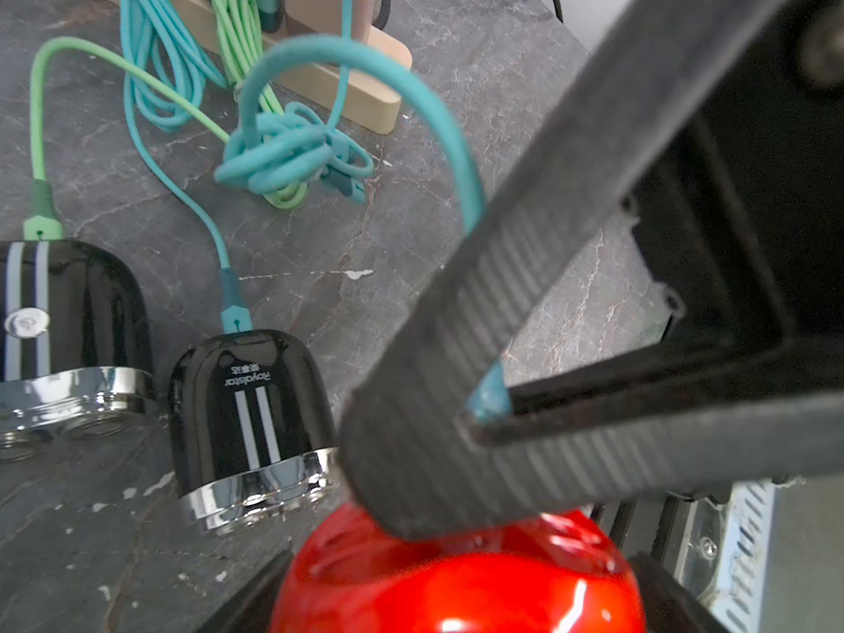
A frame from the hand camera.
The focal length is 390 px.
what depth is the black shaver at 36,351 at
(A) 61 mm (B) 126 mm (C) 29 mm (D) 14 mm
(B)

What is the lateral distance, with direction, from the gripper tips to the black shaver at 36,351?
(A) left by 137 mm (B) right by 137 mm
(A)

In the approach direction, what's the distance between the fingertips and the beige power strip?
(A) 222 mm (B) 56 mm (C) 111 mm (D) 443 mm
(A)

